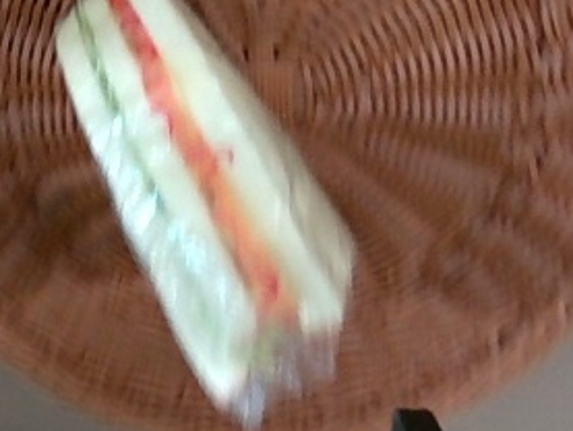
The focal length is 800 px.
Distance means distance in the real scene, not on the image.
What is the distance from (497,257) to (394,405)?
7.4cm

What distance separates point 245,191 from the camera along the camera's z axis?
24.6 cm

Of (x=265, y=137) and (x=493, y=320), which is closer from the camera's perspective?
(x=265, y=137)

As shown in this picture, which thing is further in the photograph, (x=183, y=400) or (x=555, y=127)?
(x=183, y=400)

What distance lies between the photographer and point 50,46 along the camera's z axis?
0.997 ft

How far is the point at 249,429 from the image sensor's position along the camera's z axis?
0.344 metres

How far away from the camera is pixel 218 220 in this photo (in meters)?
0.246

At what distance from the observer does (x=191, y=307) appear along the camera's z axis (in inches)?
9.64

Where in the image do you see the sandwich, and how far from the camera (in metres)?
[203, 193], 0.250 metres

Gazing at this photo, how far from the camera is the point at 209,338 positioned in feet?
0.789

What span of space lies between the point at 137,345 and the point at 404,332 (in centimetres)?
11.5

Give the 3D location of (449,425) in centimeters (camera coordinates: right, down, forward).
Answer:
(8.0, 10.3, 41.2)

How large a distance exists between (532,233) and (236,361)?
0.150 m

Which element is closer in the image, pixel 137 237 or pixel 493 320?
pixel 137 237

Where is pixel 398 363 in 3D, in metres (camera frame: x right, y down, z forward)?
(0.046, 0.062, 0.349)

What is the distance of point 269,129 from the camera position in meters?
0.265

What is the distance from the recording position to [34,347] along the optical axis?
0.324 m

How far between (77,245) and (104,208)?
0.91 inches
